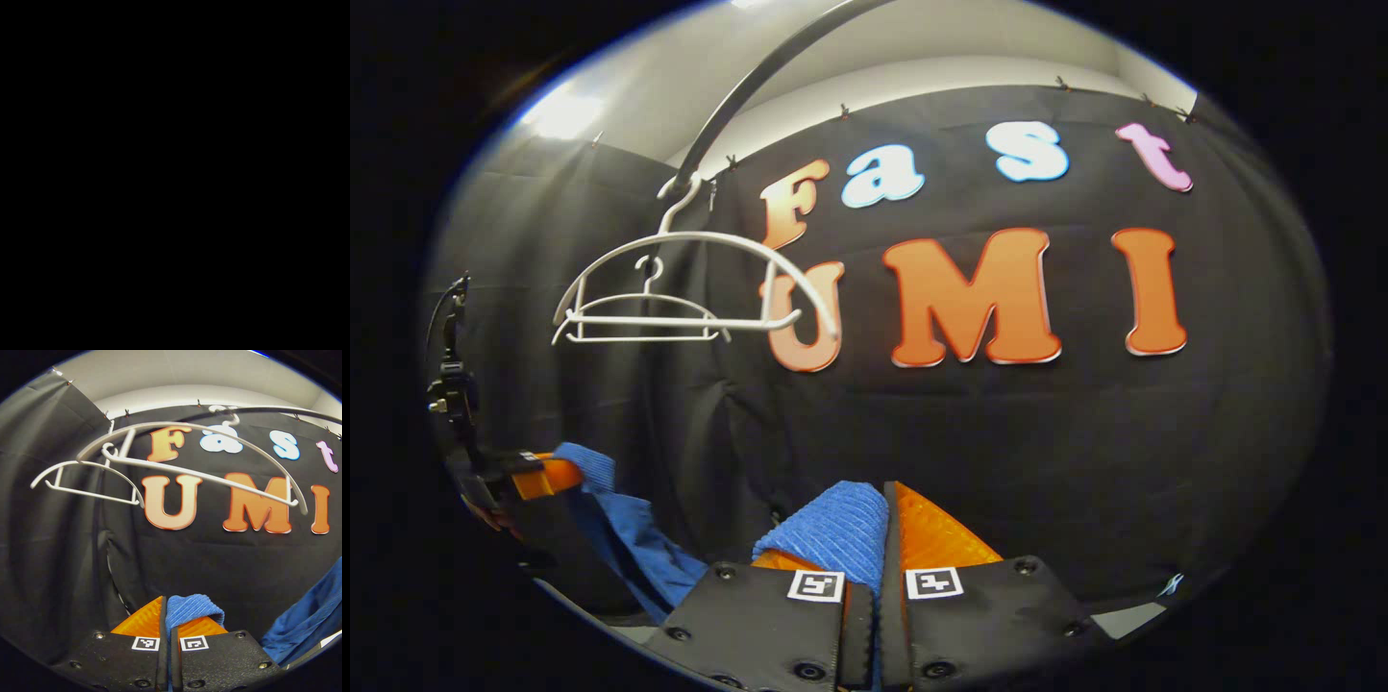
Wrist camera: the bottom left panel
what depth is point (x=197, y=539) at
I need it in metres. 0.747 m.
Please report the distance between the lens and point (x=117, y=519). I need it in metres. 0.890 m.
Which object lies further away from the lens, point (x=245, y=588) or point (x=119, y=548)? Point (x=119, y=548).
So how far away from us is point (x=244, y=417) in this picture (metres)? 0.655 m.
